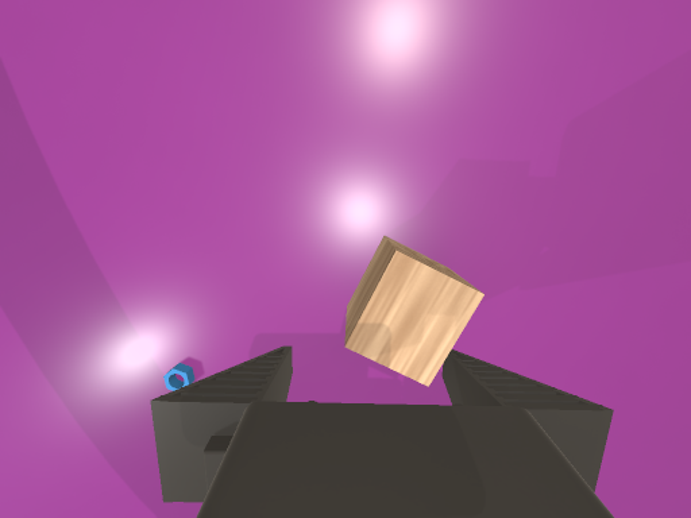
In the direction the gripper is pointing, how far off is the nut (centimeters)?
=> about 4.1cm
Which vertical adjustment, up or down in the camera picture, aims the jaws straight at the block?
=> up
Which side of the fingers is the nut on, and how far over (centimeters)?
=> left 10.4cm
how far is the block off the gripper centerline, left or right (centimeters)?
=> right 1.4cm
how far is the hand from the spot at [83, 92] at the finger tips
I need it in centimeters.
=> about 18.2cm
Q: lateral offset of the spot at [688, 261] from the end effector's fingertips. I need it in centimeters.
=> right 16.3cm
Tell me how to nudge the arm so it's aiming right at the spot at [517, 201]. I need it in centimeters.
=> right 7.5cm, then up 6.2cm
